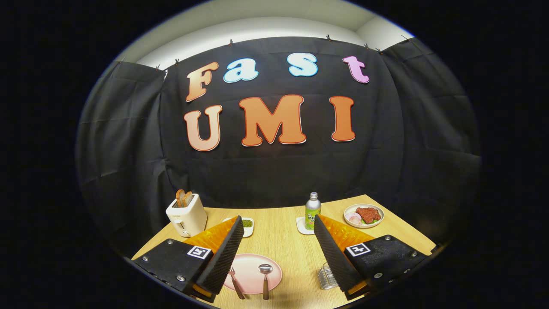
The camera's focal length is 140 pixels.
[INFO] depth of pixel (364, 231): 0.410 m.
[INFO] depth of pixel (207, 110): 0.715 m.
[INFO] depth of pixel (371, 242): 0.064 m.
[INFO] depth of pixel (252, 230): 0.507 m.
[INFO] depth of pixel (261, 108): 0.700 m.
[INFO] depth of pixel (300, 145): 0.741 m.
